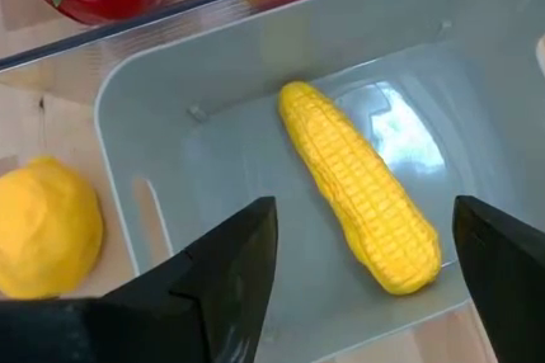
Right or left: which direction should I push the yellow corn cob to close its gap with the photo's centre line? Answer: left
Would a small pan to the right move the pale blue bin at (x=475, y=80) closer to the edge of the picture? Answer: no
